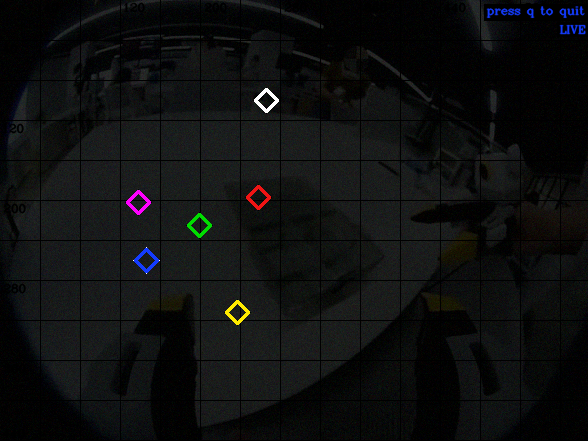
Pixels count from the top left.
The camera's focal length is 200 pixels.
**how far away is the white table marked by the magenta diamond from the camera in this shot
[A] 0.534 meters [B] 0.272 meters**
B

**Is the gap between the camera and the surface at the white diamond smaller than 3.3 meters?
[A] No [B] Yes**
B

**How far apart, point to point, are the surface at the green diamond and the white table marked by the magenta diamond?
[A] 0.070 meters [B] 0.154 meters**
B

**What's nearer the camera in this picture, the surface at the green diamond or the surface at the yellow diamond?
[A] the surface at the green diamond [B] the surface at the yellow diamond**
B

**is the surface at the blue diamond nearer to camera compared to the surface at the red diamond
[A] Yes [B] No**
A

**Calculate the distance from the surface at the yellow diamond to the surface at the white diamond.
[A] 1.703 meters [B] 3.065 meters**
B

